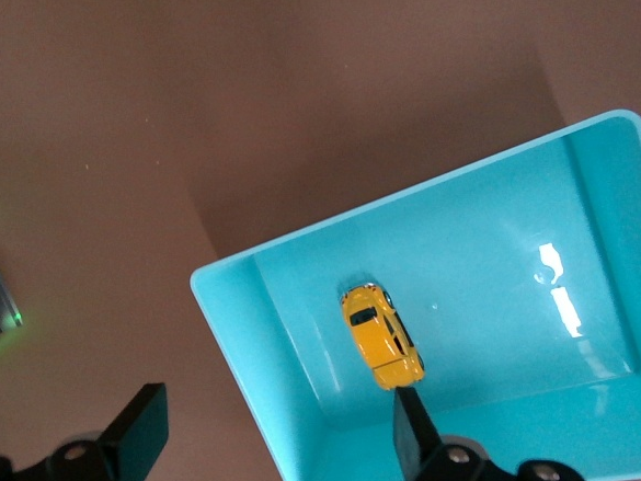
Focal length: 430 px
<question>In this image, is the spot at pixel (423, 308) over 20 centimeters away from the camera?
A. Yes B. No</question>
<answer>A. Yes</answer>
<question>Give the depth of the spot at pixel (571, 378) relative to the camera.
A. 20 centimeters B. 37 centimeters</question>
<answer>B. 37 centimeters</answer>
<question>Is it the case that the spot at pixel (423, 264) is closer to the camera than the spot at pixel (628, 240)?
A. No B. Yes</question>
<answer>A. No</answer>
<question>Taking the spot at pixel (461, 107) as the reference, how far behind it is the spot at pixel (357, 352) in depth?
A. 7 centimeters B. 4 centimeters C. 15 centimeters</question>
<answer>A. 7 centimeters</answer>
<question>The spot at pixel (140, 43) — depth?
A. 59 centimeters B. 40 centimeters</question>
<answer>B. 40 centimeters</answer>
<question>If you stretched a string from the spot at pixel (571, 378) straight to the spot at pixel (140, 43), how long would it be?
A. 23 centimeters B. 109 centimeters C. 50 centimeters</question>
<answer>C. 50 centimeters</answer>
